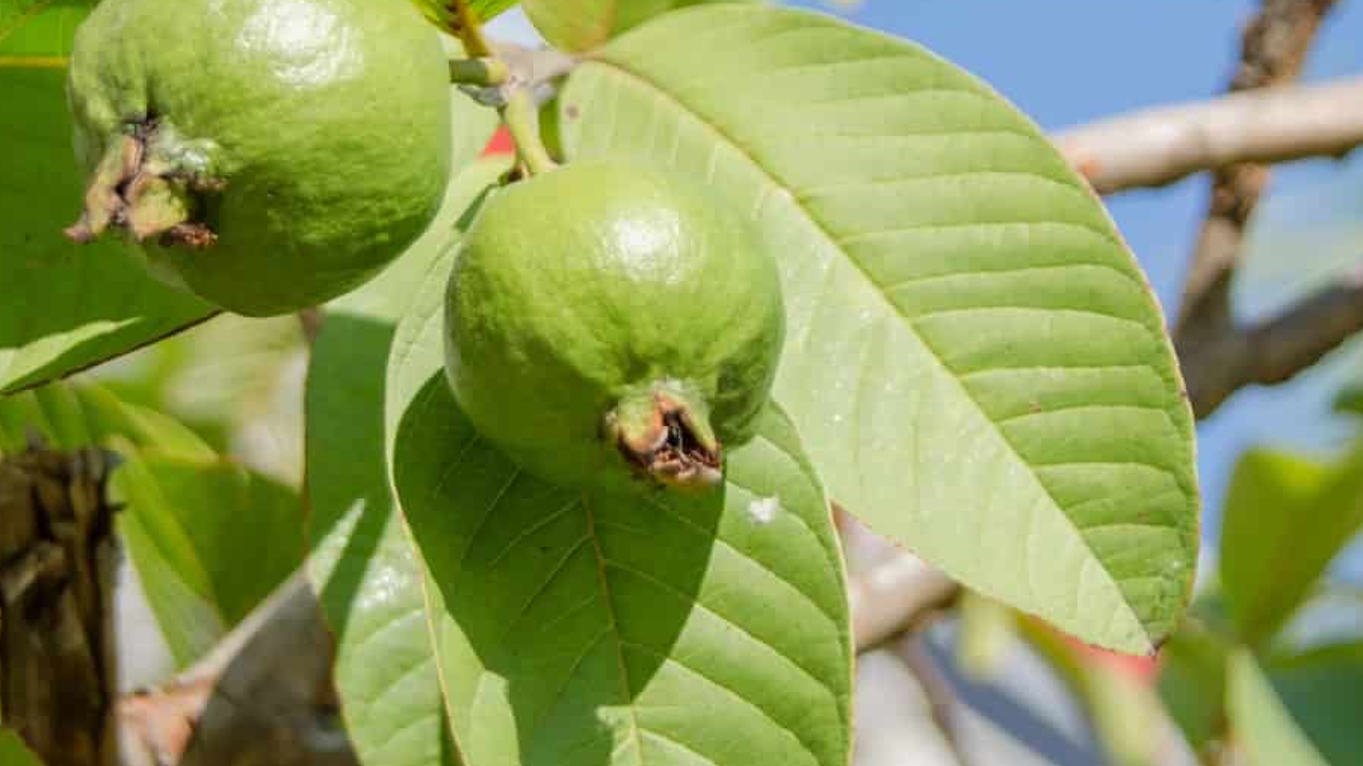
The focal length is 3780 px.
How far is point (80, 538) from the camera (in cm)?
54.1
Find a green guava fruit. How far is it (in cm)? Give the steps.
Location: (259, 118)
Endpoints: (76, 37), (441, 198)
Size in pixels = √((441 - 76)² + (198 - 37)²) = 399 px
Real size ≈ 4.5 cm
Depth = focal length · real size / size in pixels = 3780 · 4.5 / 399 = 42.6 cm
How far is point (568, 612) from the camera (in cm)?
44.6
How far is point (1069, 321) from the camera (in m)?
0.455
